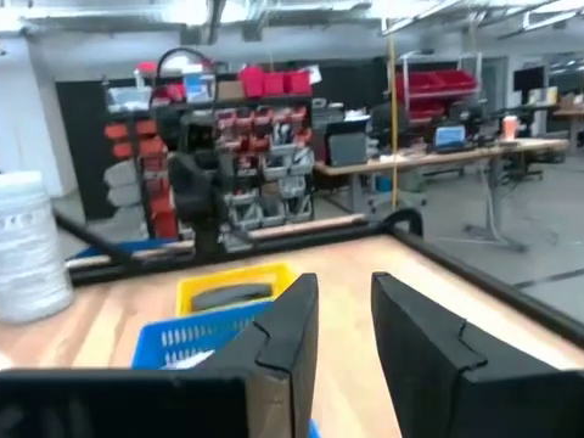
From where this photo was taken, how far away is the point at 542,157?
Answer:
Close to 282.8 cm.
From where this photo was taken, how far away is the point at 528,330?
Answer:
Close to 43.9 cm.
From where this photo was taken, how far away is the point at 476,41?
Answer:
Close to 523.9 cm.
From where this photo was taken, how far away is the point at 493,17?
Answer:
Close to 517.8 cm.
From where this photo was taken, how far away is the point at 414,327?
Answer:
Close to 7.3 cm.
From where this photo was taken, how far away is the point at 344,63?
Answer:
Close to 506.4 cm.
